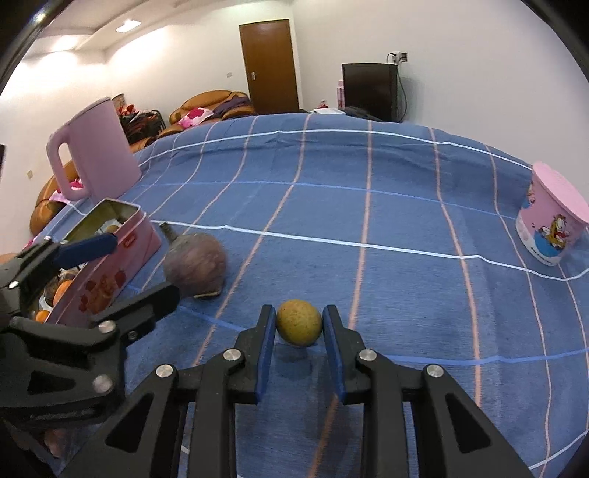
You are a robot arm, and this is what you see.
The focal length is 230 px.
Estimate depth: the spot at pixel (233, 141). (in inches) 12.3
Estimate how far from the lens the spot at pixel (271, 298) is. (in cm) 15.6
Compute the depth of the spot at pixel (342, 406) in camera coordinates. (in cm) 9.9
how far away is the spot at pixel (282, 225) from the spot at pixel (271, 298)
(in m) 0.080
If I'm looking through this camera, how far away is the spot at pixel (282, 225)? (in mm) 211
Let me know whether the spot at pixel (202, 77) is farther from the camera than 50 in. Yes.
